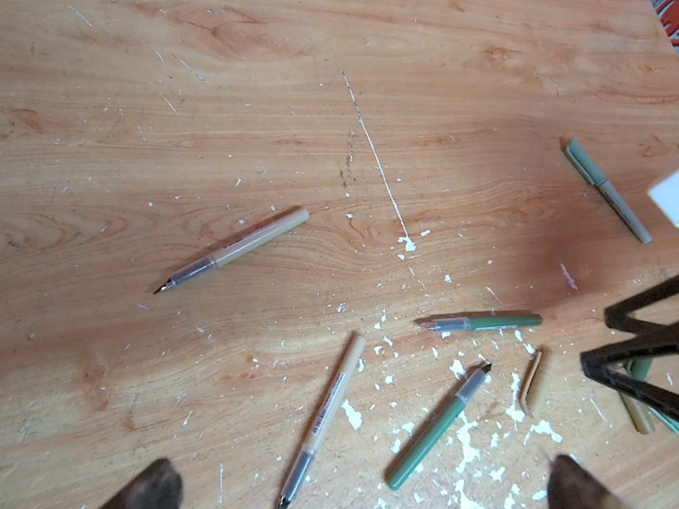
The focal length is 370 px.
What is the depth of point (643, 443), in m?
0.343
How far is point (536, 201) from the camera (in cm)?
39.4
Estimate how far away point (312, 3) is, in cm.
38.1
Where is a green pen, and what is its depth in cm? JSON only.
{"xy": [427, 437], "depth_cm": 27.6}
